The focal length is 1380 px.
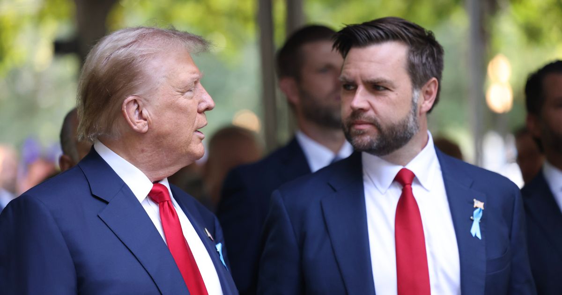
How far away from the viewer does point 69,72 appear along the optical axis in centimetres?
3844

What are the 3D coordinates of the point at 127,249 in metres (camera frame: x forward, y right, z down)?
(4.32, -0.48, 0.32)

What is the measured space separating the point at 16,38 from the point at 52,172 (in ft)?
40.9

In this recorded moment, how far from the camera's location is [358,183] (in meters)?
5.69

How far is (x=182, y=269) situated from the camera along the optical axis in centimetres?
455

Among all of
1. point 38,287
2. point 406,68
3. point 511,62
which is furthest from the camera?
point 511,62

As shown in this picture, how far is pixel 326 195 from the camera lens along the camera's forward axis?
5652 millimetres

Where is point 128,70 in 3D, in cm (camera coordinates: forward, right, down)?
(464, -51, -26)

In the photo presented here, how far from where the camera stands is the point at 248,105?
68.4 feet

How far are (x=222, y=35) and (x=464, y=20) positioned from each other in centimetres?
701

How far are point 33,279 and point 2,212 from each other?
29cm

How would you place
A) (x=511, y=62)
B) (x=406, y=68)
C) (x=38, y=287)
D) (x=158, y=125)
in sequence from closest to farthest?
(x=38, y=287), (x=158, y=125), (x=406, y=68), (x=511, y=62)

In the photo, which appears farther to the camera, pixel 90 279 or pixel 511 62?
pixel 511 62

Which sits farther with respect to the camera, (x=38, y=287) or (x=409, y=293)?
(x=409, y=293)

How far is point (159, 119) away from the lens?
4.74 m

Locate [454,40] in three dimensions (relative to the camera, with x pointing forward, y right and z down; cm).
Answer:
(1260, 159, -97)

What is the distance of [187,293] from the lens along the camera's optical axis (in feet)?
14.5

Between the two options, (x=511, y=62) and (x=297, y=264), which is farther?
(x=511, y=62)

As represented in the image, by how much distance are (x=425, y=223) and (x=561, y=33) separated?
23.9 feet

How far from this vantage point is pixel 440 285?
5199 millimetres

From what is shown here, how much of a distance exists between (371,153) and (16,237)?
1.91 meters

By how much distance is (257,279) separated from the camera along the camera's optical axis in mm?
6426

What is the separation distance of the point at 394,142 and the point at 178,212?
977mm
